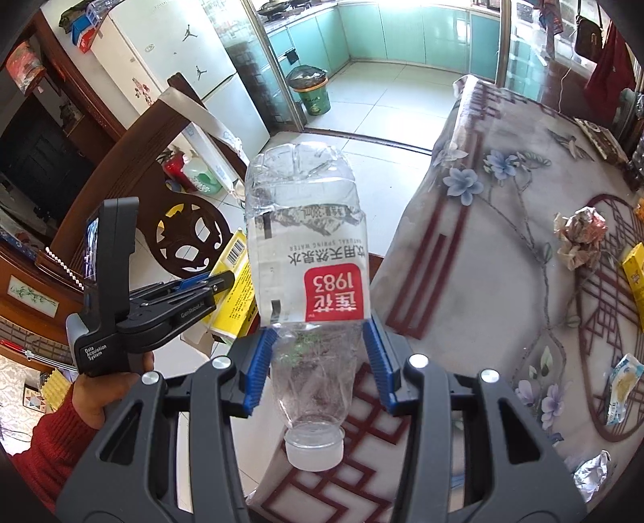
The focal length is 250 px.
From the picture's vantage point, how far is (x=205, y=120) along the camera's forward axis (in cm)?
37.5

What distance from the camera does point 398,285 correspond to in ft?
0.839

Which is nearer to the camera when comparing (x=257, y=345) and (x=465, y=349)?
(x=257, y=345)

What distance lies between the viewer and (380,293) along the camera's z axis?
261 millimetres

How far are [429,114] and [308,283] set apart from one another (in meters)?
1.834

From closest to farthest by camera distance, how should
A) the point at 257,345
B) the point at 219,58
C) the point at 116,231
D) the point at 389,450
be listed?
the point at 257,345 → the point at 116,231 → the point at 389,450 → the point at 219,58

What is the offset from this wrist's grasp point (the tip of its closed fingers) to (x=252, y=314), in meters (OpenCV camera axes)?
(-0.071, 0.028, 0.113)

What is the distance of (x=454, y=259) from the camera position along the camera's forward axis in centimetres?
25.0

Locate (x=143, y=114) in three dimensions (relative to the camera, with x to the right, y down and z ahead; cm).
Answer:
(-31.1, -24.1, 30.0)

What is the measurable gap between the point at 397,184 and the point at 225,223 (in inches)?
38.82

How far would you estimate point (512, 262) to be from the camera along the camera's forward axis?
226 mm

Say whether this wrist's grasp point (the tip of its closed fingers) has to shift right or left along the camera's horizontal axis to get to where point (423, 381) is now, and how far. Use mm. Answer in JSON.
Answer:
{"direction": "right", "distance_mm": 31}

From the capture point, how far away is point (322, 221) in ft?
0.320

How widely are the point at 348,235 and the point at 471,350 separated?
205 millimetres

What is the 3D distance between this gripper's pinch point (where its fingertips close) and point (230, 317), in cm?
13.5

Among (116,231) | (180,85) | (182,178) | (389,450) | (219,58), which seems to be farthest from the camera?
(182,178)

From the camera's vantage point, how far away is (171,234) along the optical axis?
1.351ft

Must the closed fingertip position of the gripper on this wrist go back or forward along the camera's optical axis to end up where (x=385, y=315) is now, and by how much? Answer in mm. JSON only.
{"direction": "forward", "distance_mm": 115}

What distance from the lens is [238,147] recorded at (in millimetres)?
443

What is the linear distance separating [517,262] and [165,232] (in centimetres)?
55.6

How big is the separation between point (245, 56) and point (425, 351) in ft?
5.841

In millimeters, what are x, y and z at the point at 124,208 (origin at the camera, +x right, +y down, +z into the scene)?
(-125, -28, 120)

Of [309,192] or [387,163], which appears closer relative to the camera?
[309,192]

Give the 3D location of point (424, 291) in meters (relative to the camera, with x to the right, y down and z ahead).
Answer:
(0.109, 0.042, 0.244)

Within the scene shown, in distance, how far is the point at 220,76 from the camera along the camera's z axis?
1103 millimetres

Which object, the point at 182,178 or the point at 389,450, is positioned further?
the point at 182,178

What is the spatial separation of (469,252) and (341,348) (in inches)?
8.85
